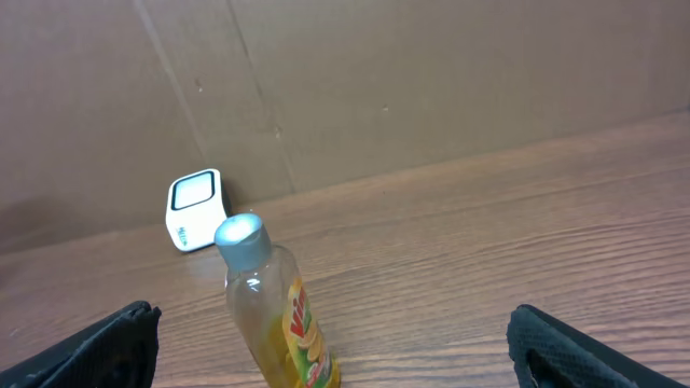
Along the viewing axis, the spot at 193,112 lies beyond the spot at 527,32 by 91 millimetres.
The spot at 152,78 has a depth from the camera of 582 millimetres.
The distance separating the spot at 152,78 and the spot at 412,136 is roughly 448 millimetres.
From the viewpoint of this photo, the spot at 134,58 is 569 millimetres away.
The spot at 433,58 has a depth from the camera of 539 millimetres.
